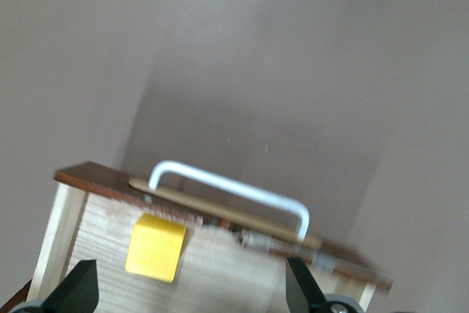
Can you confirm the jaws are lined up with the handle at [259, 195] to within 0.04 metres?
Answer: No.
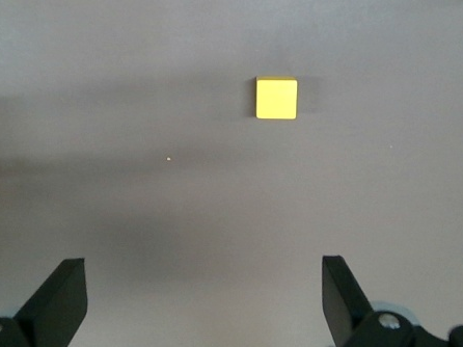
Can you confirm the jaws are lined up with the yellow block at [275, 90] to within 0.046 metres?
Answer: No.
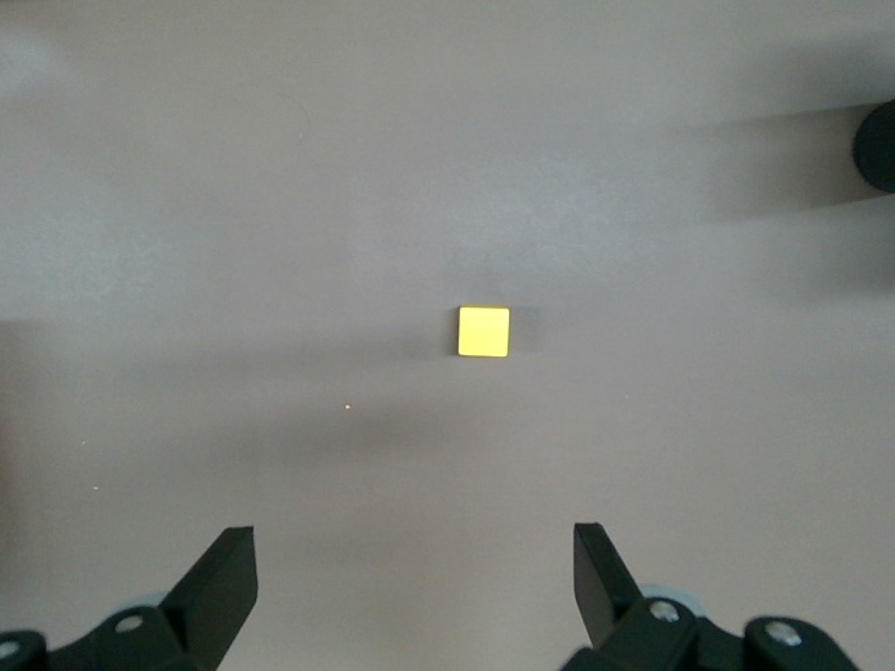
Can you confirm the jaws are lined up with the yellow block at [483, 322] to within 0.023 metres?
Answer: No.
